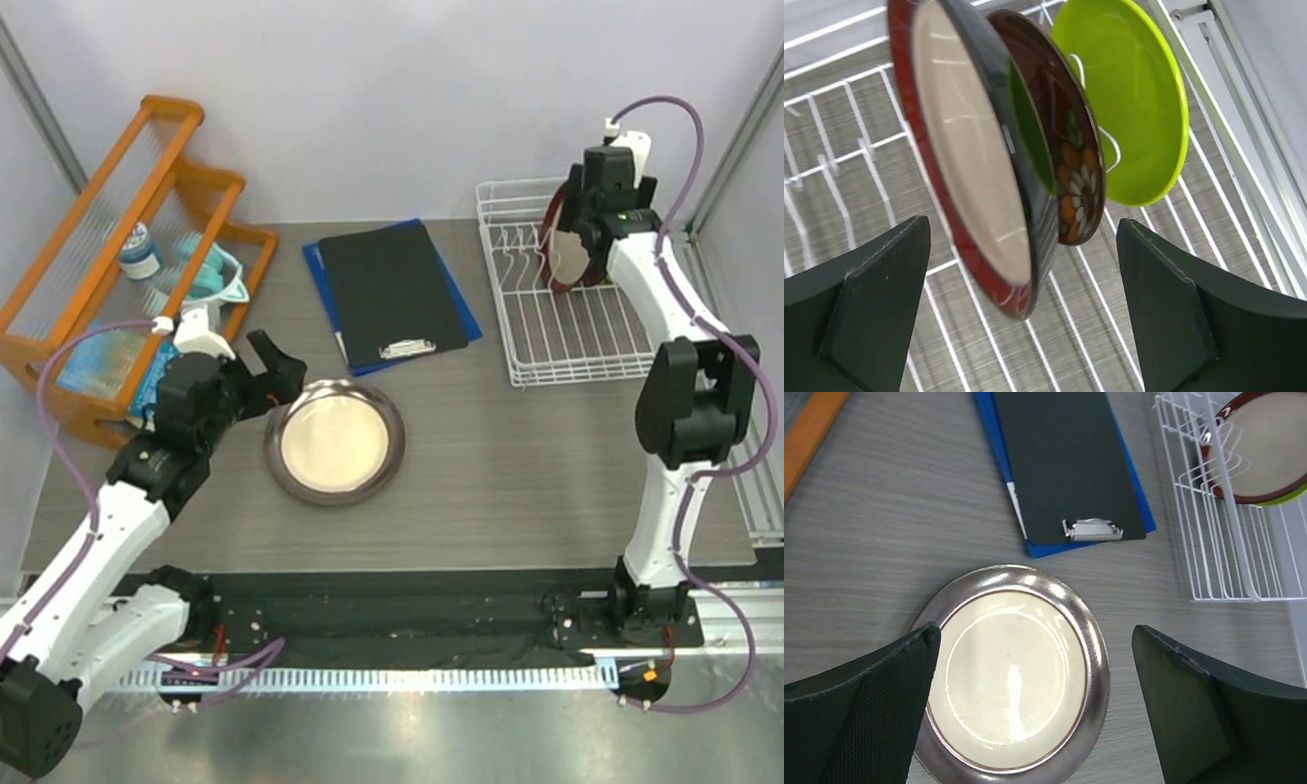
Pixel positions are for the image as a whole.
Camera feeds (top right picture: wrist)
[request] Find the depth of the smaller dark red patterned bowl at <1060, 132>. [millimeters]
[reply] 232 millimeters
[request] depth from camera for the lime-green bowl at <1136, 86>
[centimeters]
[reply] 26.0 centimeters
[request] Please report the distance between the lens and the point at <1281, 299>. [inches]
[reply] 3.1 inches
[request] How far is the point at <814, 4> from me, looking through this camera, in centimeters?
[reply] 28.1 centimeters
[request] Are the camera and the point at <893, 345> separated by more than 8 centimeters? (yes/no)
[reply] yes
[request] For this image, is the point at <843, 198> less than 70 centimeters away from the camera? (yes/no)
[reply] yes
